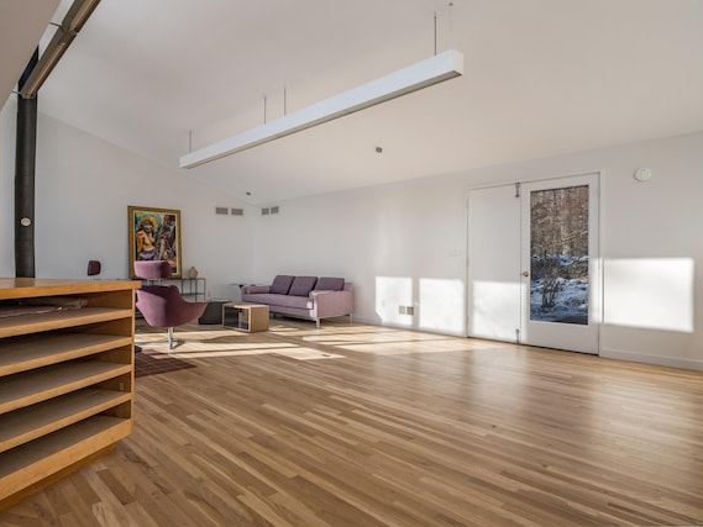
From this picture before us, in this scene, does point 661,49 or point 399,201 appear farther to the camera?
point 399,201

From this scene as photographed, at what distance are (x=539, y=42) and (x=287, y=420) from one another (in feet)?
12.9

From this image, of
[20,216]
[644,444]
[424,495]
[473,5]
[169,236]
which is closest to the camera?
[424,495]

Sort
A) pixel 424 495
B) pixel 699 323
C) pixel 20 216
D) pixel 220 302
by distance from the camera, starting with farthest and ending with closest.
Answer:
pixel 220 302, pixel 20 216, pixel 699 323, pixel 424 495

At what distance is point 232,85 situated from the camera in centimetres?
524

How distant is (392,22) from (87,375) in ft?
12.2

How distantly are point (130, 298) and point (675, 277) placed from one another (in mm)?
5501

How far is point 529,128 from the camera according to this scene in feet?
16.8

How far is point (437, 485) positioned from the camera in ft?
6.88

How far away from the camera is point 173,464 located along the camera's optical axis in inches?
89.4

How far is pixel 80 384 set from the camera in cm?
205

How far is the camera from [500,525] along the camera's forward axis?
177cm

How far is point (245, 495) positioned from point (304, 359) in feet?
9.51

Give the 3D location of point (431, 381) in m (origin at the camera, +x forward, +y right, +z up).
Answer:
(3.99, 0.78, -1.16)

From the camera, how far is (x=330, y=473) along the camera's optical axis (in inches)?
86.7

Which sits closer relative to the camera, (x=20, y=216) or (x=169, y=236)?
(x=20, y=216)

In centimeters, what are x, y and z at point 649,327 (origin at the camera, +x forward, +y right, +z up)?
(489, 352, -76)

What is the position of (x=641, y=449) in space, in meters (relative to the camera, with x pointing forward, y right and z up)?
(2.56, 1.80, -1.16)

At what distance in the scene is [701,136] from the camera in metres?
4.60

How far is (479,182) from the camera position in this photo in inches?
249

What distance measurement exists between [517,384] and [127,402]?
10.9ft

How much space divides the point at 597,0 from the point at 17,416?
15.5 feet

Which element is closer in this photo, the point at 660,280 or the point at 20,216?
the point at 660,280
